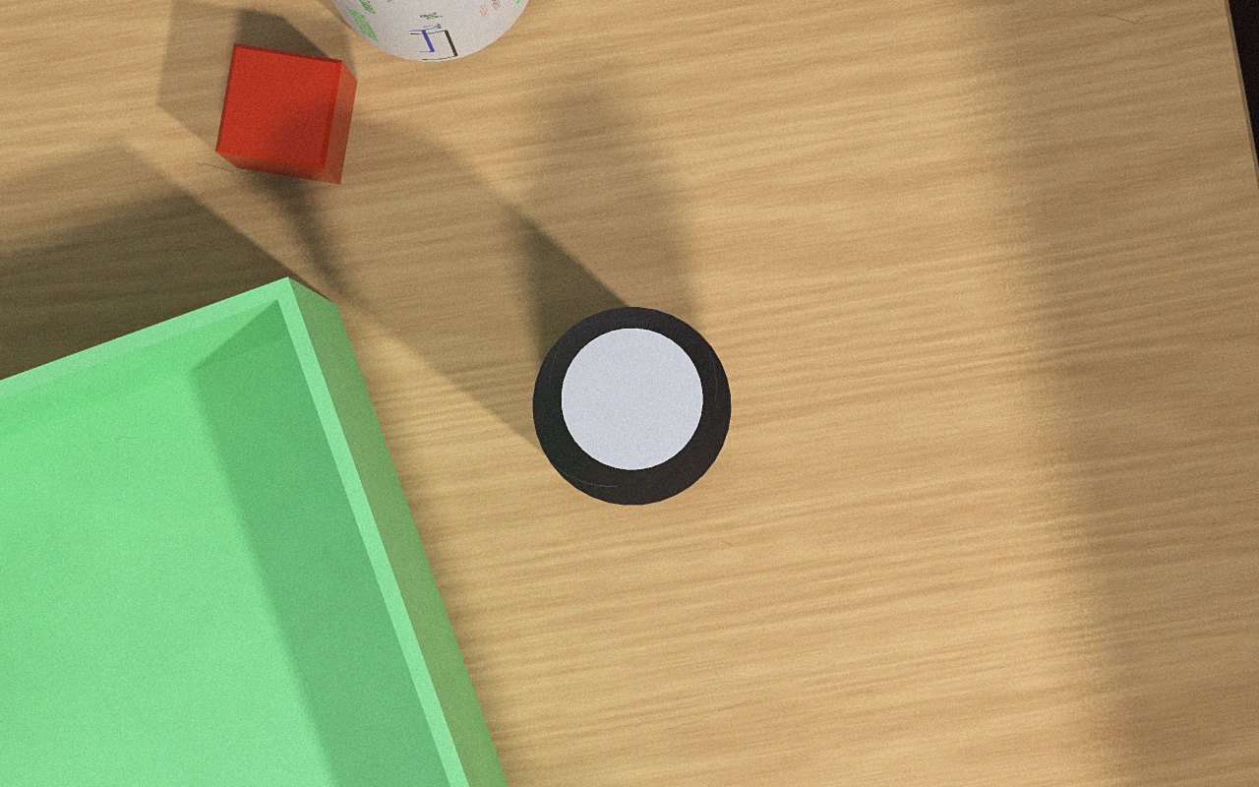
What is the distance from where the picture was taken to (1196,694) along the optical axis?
1.707ft

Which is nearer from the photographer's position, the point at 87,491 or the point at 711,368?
the point at 711,368

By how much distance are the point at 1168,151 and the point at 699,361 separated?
0.187 m

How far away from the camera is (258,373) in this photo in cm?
52.1

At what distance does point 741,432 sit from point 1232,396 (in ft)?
0.461

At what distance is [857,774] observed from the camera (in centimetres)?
51.9

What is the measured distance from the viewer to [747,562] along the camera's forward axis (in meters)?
0.522

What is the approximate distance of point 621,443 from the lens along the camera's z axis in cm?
39.0

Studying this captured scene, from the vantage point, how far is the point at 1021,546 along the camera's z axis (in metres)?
0.522

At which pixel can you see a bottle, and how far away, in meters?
[631, 405], 0.390 meters

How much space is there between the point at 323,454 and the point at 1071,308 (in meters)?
0.217

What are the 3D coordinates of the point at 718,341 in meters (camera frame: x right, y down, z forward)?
(0.025, -0.015, 0.525)

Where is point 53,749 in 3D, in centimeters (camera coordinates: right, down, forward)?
(-16.2, 10.0, 51.7)

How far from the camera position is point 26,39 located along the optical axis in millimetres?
529

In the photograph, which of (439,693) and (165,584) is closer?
(439,693)

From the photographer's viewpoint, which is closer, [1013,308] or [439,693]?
[439,693]

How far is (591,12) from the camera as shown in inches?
20.83

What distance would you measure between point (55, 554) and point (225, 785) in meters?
0.081
